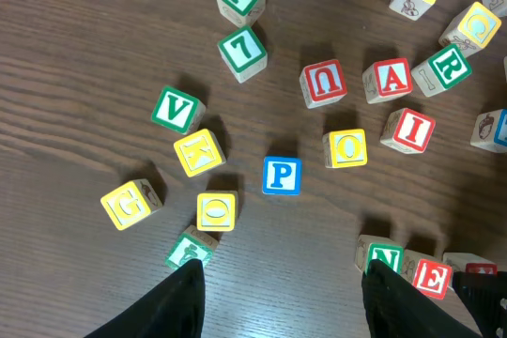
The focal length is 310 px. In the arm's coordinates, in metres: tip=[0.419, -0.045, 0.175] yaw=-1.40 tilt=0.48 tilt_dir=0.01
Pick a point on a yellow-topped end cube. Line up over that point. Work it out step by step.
Yellow-topped end cube: at (216, 209)
Where the gripper would land: (263, 209)
Error right in the picture ~ -0.038 m
Error up in the picture ~ 0.003 m
Picture right, in the arm's axes = (cos(yaw), sin(yaw)) = (cos(-1.40), sin(-1.40)) = (0.170, -0.985)
Picture up, in the arm's axes = (-sin(yaw), cos(yaw)) = (0.985, 0.170)
Move = error right * picture right + error up * picture up = -0.038 * (0.170, -0.985) + 0.003 * (0.985, 0.170) = (-0.004, 0.038) m
Target = tip + move = (0.419, -0.045) + (-0.004, 0.038) = (0.415, -0.007) m
Distance to move = sqrt((-0.004)**2 + 0.038**2) = 0.038 m
Lined up before the move (within 0.02 m)? 0.038 >= 0.02, so no
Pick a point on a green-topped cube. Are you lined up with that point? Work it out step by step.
Green-topped cube: at (243, 52)
Where the gripper would land: (263, 209)
Error right in the picture ~ -0.018 m
Error up in the picture ~ 0.129 m
Picture right, in the arm's axes = (cos(yaw), sin(yaw)) = (cos(-1.40), sin(-1.40)) = (0.170, -0.985)
Picture up, in the arm's axes = (-sin(yaw), cos(yaw)) = (0.985, 0.170)
Move = error right * picture right + error up * picture up = -0.018 * (0.170, -0.985) + 0.129 * (0.985, 0.170) = (0.124, 0.040) m
Target = tip + move = (0.419, -0.045) + (0.124, 0.040) = (0.543, -0.005) m
Distance to move = sqrt(0.124**2 + 0.040**2) = 0.130 m
Lined up (within 0.02 m)? 0.130 >= 0.02, so no
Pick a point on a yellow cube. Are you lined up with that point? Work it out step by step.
Yellow cube: at (130, 202)
Where the gripper would land: (263, 209)
Error right in the picture ~ -0.105 m
Error up in the picture ~ 0.008 m
Picture right, in the arm's axes = (cos(yaw), sin(yaw)) = (cos(-1.40), sin(-1.40)) = (0.170, -0.985)
Picture up, in the arm's axes = (-sin(yaw), cos(yaw)) = (0.985, 0.170)
Move = error right * picture right + error up * picture up = -0.105 * (0.170, -0.985) + 0.008 * (0.985, 0.170) = (-0.010, 0.105) m
Target = tip + move = (0.419, -0.045) + (-0.010, 0.105) = (0.409, 0.060) m
Distance to move = sqrt((-0.010)**2 + 0.105**2) = 0.105 m
Lined up (within 0.02 m)? 0.105 >= 0.02, so no
